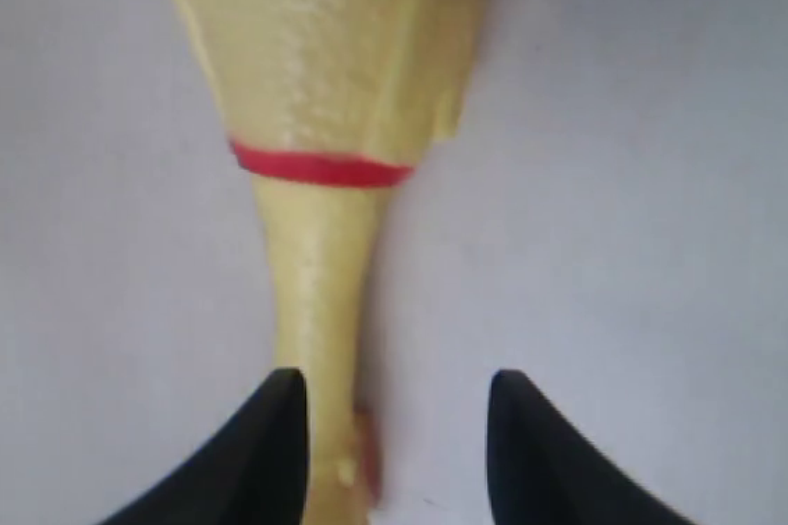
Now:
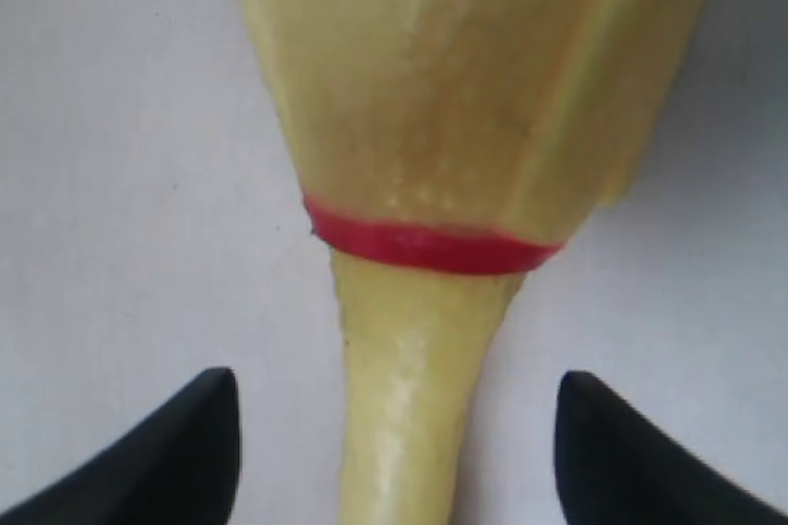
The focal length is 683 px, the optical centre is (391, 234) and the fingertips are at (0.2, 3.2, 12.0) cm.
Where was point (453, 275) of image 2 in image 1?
[335, 189]
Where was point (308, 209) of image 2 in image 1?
[230, 144]
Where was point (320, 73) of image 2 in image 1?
[233, 47]
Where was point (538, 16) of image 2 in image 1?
[371, 10]
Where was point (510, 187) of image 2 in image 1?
[366, 126]
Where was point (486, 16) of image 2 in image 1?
[337, 10]
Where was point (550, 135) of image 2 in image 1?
[388, 91]
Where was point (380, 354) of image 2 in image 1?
[288, 249]
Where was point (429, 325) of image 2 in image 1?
[321, 227]
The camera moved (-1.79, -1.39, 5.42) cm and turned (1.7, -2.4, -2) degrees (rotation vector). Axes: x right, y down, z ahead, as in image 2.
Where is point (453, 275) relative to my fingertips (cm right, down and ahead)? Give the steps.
In image 1: (335, 189)
Lens distortion: small
Corrected for the turn = (335, 189) rotated by (-1.7, 2.4, 2) degrees = (365, 208)
Parallax in x = 365 - 453 = -88 px
Pixels from centre = 365 - 391 = -26 px
Depth = (focal length * move right - pixels from centre * move ahead) / parallax = (683 * (-1.79) - (-26) * 5.42) / (-88) = (-1222.57 - (-140.92)) / (-88) = -1081.65 / (-88) = 12.3 cm
Right of the camera = (x - centre x) * depth / focal length = (453 - 391) * 12.3 / 683 = 1.1 cm
Down from the camera = (y - centre y) * depth / focal length = (275 - 234) * 12.3 / 683 = 0.7 cm
From the fingertips = (right, down, depth) - fingertips = (1.1, 0.7, 12.3) - (0.2, 3.2, 12.0) = (0.9, -2.5, 0.3) cm
If I closed now, would that point be between the fingertips? no
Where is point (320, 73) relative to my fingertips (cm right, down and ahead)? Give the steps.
In image 1: (233, 47)
Lens distortion: small
Corrected for the turn = (233, 47) rotated by (-1.7, 2.4, 2) degrees = (270, 65)
Parallax in x = 270 - 320 = -50 px
Pixels from centre = 270 - 391 = -121 px
Depth = (focal length * move right - pixels from centre * move ahead) / parallax = (683 * (-1.79) - (-121) * 5.42) / (-50) = (-1222.57 - (-655.82)) / (-50) = -566.75 / (-50) = 11.3 cm
Right of the camera = (x - centre x) * depth / focal length = (320 - 391) * 11.3 / 683 = -1.2 cm
Down from the camera = (y - centre y) * depth / focal length = (73 - 234) * 11.3 / 683 = -2.7 cm
From the fingertips = (right, down, depth) - fingertips = (-1.2, -2.7, 11.3) - (0.2, 3.2, 12.0) = (-1.4, -5.9, -0.7) cm
If I closed now, would that point be between the fingertips? no
